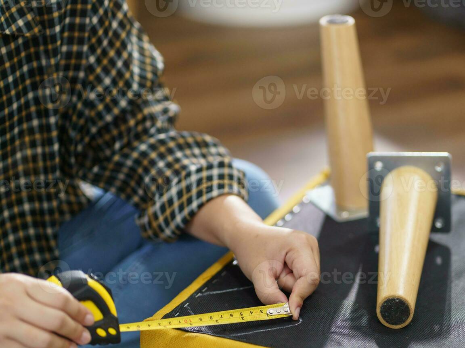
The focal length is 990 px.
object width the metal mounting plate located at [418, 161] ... 3 inches
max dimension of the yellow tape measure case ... 3 inches
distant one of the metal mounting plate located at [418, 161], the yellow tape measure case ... the metal mounting plate
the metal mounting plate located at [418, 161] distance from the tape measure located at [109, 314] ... 13 inches
